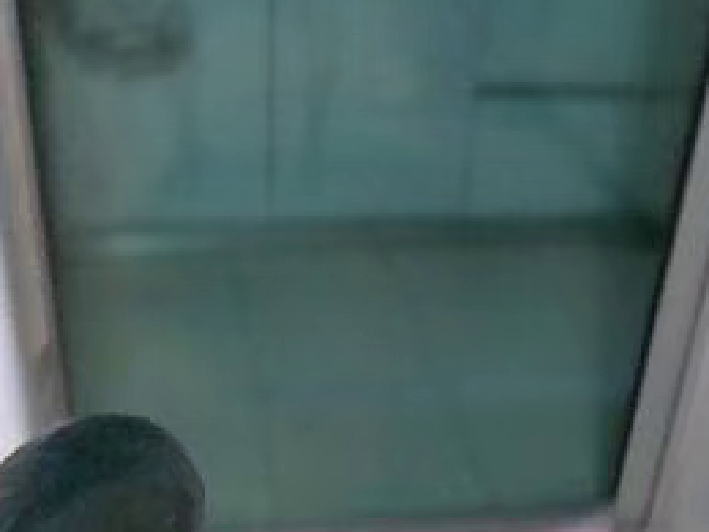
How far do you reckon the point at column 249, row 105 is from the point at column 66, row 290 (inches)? 9.1 in.
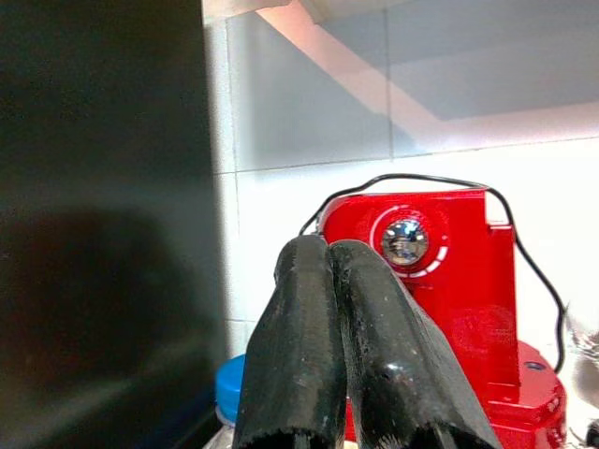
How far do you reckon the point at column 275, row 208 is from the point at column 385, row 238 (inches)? 13.0 in.
